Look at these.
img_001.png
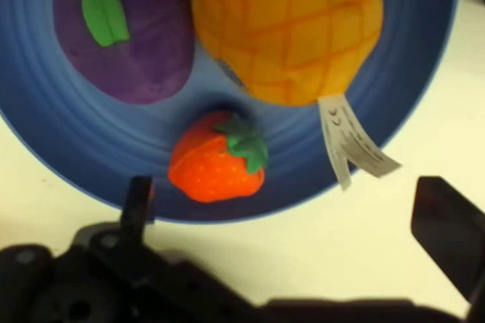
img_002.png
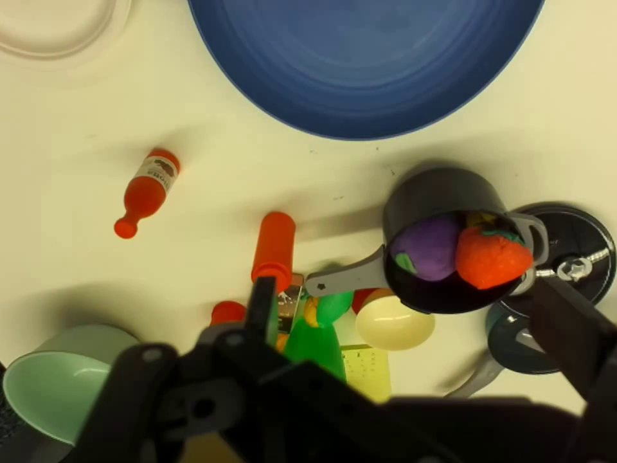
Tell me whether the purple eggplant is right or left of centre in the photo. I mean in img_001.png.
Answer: Left.
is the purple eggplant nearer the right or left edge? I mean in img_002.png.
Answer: Right.
